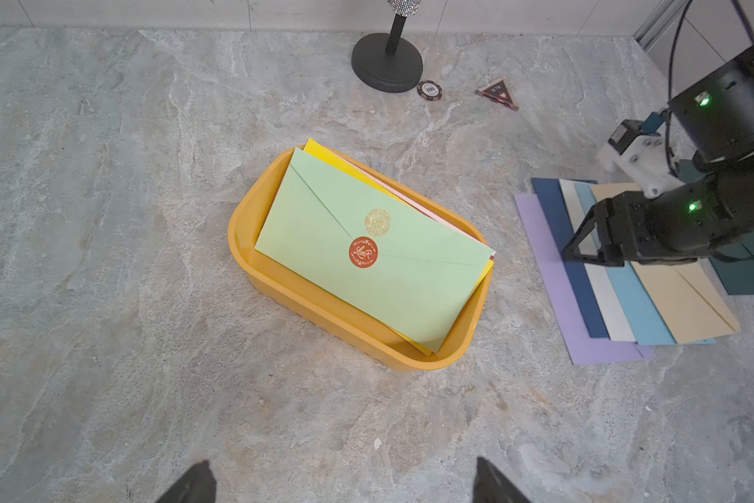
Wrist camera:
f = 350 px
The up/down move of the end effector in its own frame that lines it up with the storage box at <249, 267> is 47 mm down.
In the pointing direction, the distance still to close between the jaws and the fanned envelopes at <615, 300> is 291 mm.
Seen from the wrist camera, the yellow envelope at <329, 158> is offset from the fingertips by 17 mm left.
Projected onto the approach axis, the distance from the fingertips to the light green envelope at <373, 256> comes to 252 mm.
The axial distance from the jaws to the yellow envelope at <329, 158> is 295 mm.
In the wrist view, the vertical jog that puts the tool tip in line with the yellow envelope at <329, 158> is 27 mm up.
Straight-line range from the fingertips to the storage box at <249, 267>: 235 mm.
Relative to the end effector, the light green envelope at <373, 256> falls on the right.
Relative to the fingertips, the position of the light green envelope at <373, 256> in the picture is higher.
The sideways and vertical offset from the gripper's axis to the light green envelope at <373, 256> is 27 mm right and 54 mm down.
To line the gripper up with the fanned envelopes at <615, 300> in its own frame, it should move 319 mm right and 125 mm down.
